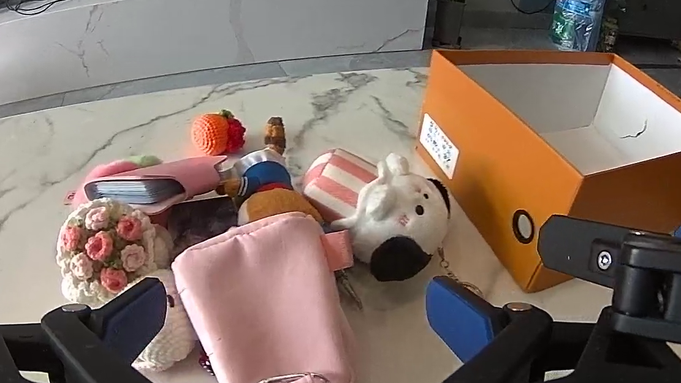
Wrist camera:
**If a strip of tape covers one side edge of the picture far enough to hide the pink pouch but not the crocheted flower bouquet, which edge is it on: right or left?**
right

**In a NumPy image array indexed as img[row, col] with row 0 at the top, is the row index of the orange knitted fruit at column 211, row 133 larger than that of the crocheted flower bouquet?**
no

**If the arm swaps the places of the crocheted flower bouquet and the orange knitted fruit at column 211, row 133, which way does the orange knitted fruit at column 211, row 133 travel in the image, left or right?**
left

